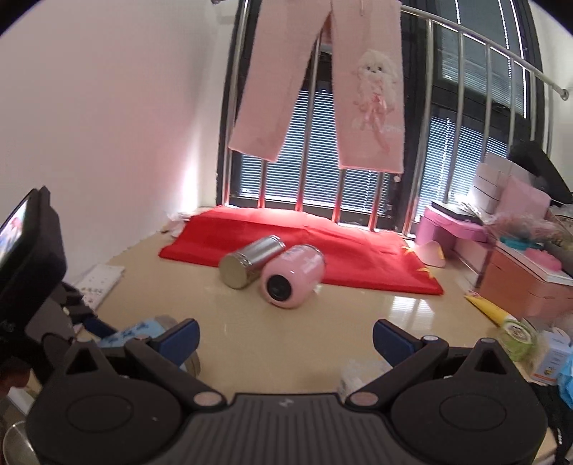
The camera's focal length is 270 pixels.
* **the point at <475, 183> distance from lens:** 73.5cm.
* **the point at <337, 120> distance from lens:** 71.4cm.
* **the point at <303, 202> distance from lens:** 94.1cm.
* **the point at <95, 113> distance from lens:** 36.7cm.
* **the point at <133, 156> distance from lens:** 53.9cm.
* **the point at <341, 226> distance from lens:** 80.2cm.
